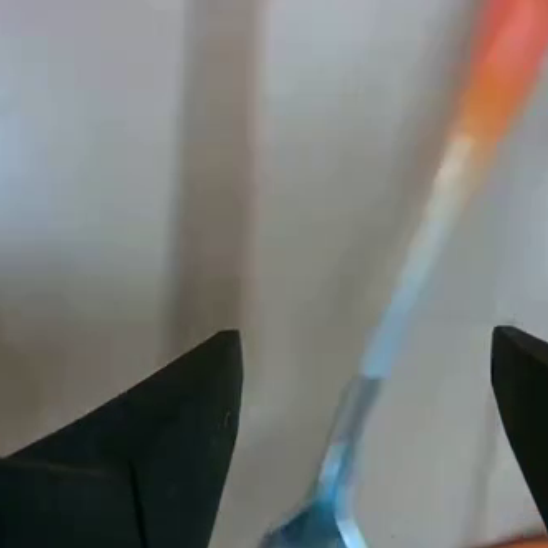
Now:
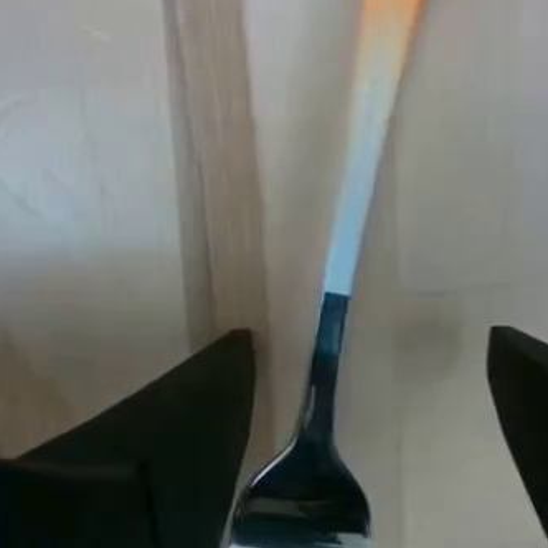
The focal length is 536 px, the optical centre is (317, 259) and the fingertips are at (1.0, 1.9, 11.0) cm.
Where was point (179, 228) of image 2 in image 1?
[169, 242]
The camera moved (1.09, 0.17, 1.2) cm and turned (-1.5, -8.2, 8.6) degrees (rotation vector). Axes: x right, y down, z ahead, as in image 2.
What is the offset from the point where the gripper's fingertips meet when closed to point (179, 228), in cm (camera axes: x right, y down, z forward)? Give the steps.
Match in image 1: (169, 242)
Lens distortion: small
With the camera's turn undone = (169, 242) rotated by (1.5, 8.2, -8.6) degrees = (247, 245)
Shift in x = 247 − 179 = 68 px
Pixels from centre = 247 − 317 = -70 px
Depth = (focal length × move right − pixels from centre × move ahead) / shift = (536 × 1.09 − (-70) × 1.2) / 68 = (584.24 − (-84)) / 68 = 668.24 / 68 = 9.8 cm
Right of the camera = (x − centre x) × depth / focal length = (179 − 317) × 9.8 / 536 = -2.5 cm
Down from the camera = (y − centre y) × depth / focal length = (228 − 259) × 9.8 / 536 = -0.6 cm
Offset = (right, down, depth) − fingertips = (-2.5, -0.6, 9.8) − (1.0, 1.9, 11.0) = (-3.5, -2.5, -1.2) cm
Would the fingertips close on that exact spot? no
